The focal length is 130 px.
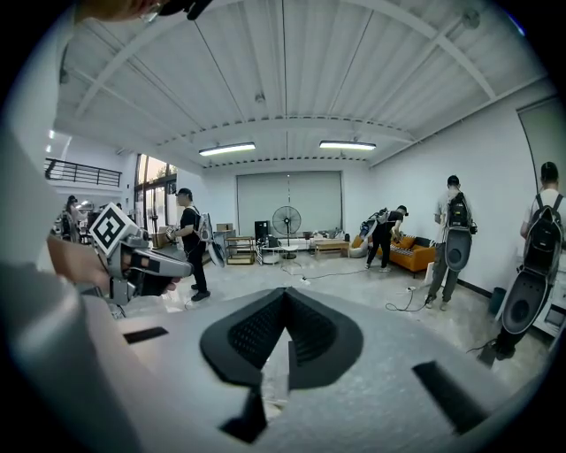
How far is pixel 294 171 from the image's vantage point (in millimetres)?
4151

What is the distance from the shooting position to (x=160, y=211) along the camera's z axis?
465.3 cm

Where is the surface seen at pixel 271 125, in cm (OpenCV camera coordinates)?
(-20.0, -170.0, 204.0)

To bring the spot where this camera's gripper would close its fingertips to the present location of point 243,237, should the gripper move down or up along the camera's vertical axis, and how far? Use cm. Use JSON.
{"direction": "down", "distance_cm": 36.8}

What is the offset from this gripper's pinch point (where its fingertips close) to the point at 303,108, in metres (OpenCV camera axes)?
(0.349, -1.863, 1.626)

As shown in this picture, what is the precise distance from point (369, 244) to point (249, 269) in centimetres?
322.5

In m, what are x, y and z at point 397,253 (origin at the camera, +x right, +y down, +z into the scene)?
(2.418, 0.674, 2.237)

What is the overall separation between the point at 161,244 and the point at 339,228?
251.36 inches

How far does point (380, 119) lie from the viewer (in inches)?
68.88

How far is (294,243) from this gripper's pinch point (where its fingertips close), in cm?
422.7

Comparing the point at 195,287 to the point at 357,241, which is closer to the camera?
the point at 195,287

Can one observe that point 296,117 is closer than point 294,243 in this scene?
Yes

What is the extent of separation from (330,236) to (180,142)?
15.726 ft

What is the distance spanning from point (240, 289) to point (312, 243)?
8.840 feet

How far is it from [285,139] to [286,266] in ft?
9.823

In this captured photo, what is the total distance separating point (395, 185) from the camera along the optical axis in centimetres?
285.0

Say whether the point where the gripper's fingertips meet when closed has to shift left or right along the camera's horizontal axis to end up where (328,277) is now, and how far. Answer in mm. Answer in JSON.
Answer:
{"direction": "right", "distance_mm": 913}

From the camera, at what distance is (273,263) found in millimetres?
3309

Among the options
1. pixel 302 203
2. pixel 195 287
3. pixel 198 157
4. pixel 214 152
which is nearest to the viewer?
pixel 195 287

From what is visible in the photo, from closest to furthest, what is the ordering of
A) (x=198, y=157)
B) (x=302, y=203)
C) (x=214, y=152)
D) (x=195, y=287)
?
(x=195, y=287) < (x=214, y=152) < (x=198, y=157) < (x=302, y=203)

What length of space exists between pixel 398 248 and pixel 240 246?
155.33 inches

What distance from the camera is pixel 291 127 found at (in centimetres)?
202.7

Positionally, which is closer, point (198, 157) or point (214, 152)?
point (214, 152)

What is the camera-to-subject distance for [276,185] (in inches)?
170.86

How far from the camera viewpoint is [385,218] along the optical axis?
2072 millimetres

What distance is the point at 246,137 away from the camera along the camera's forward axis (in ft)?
8.437

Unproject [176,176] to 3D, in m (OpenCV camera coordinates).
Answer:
(-4.455, -1.891, 4.557)
